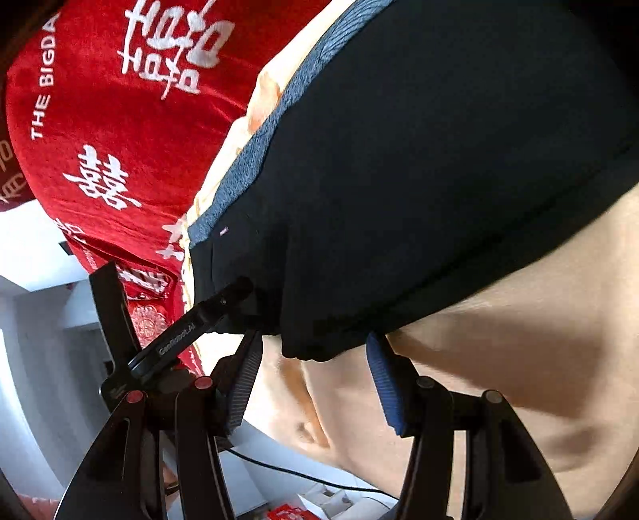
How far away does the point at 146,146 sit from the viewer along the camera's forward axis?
0.953 ft

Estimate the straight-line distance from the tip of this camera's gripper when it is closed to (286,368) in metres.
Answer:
0.135

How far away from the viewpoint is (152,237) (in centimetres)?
57.0

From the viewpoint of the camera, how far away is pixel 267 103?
0.731 feet

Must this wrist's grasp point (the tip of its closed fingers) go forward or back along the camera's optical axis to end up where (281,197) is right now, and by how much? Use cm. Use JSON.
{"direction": "forward", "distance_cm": 6.5}

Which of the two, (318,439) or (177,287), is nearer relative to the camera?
(318,439)

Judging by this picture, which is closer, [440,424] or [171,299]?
[440,424]

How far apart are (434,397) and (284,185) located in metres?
0.177

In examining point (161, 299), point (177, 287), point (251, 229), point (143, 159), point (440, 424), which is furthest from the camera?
point (161, 299)

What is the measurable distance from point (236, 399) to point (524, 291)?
4.76 inches

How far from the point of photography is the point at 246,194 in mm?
247

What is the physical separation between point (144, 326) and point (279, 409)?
46.00 inches

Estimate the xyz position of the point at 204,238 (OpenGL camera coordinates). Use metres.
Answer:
(-0.172, 0.054, -0.360)

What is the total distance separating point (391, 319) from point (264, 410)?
261 millimetres

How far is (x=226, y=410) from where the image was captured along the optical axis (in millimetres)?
68

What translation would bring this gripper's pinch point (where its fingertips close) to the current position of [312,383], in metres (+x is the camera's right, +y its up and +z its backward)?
(-0.003, -0.065, -0.082)

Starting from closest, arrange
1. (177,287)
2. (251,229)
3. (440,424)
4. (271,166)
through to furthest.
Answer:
(440,424), (271,166), (251,229), (177,287)

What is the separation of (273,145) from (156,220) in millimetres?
449

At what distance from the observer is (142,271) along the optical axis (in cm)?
85.1

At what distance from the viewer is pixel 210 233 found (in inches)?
13.26

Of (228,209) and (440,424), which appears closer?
(440,424)

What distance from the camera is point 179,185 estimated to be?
0.394 m

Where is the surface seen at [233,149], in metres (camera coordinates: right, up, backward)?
(-0.110, 0.169, -0.295)

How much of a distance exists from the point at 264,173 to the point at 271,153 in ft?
0.068

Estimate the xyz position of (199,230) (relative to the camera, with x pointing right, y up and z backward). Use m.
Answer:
(-0.187, 0.069, -0.367)

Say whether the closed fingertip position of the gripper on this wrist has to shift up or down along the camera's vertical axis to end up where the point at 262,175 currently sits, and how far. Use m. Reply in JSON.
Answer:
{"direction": "up", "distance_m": 0.129}

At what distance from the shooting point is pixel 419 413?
6.4 centimetres
